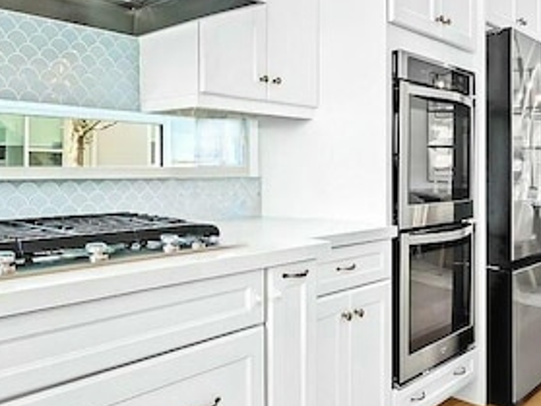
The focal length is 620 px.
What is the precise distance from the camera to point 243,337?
67.3 inches

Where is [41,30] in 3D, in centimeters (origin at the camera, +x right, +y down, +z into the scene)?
(-73, -55, 187)

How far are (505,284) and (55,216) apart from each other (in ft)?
7.22

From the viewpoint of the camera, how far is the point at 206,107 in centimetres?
214

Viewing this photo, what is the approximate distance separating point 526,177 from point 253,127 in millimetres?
1460

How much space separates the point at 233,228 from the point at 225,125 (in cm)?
56

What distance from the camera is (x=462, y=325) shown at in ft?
10.0

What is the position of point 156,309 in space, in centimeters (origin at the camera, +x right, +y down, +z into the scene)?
(-27, 24, 144)

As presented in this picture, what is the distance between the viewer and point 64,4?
1.89 m

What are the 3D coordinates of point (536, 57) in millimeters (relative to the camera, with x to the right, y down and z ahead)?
(1342, -764, 3426)

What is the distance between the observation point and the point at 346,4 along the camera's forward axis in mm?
2515

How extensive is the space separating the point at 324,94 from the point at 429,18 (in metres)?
0.57

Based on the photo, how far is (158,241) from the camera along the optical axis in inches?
62.8

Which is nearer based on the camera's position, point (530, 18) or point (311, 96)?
point (311, 96)

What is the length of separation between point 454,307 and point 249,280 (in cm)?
154

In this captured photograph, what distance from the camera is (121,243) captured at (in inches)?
59.4

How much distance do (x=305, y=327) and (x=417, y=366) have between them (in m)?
0.91

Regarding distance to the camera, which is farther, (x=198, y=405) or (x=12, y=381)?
(x=198, y=405)

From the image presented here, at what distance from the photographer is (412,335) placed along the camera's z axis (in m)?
2.63

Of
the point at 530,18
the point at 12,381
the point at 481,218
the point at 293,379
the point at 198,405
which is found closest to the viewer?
the point at 12,381

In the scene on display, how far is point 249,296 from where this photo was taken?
67.6 inches

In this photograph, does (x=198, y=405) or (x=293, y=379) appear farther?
(x=293, y=379)

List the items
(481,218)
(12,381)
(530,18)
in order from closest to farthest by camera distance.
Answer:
(12,381)
(481,218)
(530,18)
